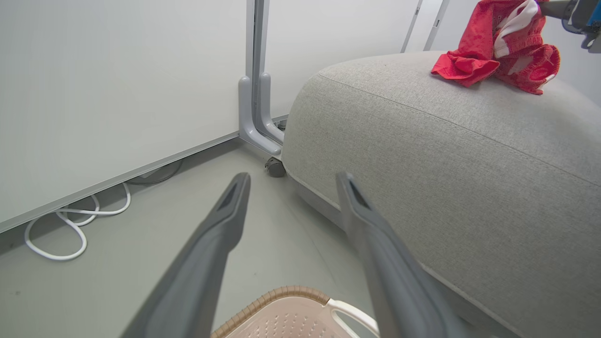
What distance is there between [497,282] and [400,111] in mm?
261

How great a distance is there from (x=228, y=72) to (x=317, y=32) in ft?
1.199

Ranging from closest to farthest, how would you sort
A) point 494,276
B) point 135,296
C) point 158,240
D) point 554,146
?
point 554,146, point 494,276, point 135,296, point 158,240

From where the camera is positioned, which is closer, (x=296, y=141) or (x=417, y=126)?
(x=417, y=126)

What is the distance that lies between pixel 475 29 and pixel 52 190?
0.764m

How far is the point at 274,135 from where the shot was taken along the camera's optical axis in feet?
2.420

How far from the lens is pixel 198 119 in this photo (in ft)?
1.897

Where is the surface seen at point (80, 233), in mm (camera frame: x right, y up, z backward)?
(-450, -145, -445)

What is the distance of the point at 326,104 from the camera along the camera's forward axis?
1.287 feet

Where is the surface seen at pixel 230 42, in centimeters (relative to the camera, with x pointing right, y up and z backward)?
(-17.0, 28.9, -54.6)

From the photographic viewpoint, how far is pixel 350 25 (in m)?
0.877

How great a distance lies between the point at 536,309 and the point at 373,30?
1094 millimetres

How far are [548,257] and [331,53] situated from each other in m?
0.844

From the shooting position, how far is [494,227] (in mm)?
271

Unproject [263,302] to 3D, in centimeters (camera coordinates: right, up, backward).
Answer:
(-4.2, -15.9, -25.7)

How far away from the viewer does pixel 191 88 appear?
524mm

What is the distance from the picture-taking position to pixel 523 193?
0.814 feet

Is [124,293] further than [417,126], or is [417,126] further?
[124,293]

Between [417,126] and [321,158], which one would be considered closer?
[417,126]

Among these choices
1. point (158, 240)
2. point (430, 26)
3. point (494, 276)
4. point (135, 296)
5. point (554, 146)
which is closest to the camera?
point (554, 146)

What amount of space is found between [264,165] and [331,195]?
12.88 inches

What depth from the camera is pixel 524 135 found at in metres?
0.264

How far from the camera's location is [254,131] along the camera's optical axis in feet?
2.338
